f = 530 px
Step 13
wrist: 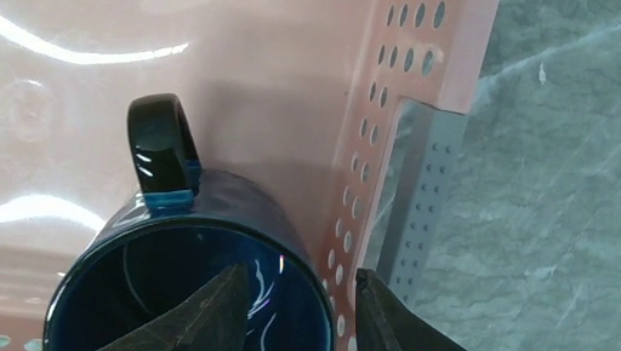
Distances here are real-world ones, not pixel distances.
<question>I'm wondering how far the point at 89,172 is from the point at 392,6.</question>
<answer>14.2 centimetres</answer>
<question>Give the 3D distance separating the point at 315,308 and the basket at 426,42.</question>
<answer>9.3 centimetres</answer>
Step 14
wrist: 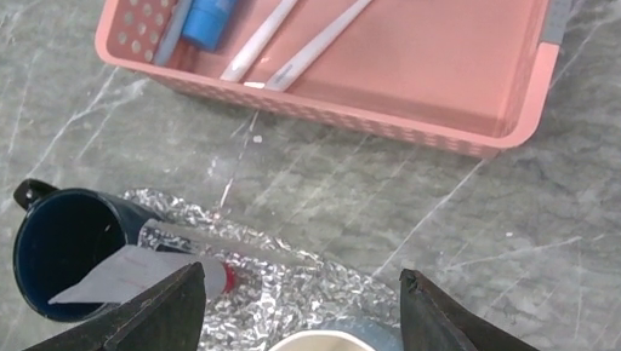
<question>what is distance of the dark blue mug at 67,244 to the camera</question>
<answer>39.4 centimetres</answer>
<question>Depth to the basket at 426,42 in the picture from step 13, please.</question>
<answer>16.8 centimetres</answer>
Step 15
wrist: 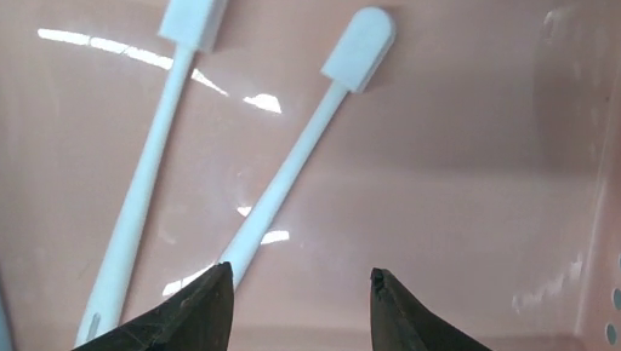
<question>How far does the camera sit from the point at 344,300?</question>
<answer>21.7 centimetres</answer>
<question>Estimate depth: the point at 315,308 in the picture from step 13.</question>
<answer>17.4 centimetres</answer>
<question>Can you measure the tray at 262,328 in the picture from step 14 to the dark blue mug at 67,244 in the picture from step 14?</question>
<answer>16.0 centimetres</answer>
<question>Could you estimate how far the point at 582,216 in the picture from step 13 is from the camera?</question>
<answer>26.6 centimetres</answer>
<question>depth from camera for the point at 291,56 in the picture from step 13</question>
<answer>22.5 centimetres</answer>
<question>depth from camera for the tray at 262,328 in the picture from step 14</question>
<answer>39.4 centimetres</answer>
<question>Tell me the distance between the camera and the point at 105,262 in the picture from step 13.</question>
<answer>20.1 centimetres</answer>
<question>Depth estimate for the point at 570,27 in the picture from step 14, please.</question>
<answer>38.0 centimetres</answer>
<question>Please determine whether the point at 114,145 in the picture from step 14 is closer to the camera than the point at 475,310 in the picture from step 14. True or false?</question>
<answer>false</answer>
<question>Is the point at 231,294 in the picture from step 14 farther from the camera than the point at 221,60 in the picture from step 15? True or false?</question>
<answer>true</answer>
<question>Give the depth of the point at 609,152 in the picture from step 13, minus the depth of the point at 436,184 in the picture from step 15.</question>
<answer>5.8 centimetres</answer>
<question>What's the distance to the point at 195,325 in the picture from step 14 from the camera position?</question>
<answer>13.5 centimetres</answer>
